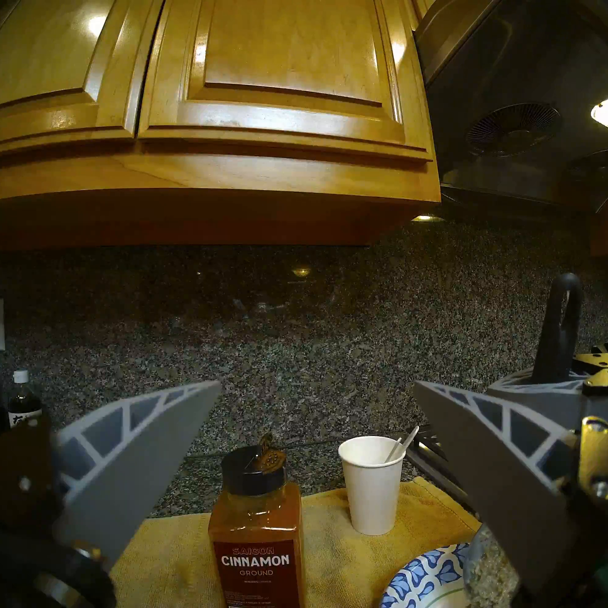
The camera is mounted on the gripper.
Query: Jaw opening for the white paper cup at (371, 484)? Answer in a sentence.
Result: The real-world width of the white paper cup at (371, 484) is close to 6.9 centimetres.
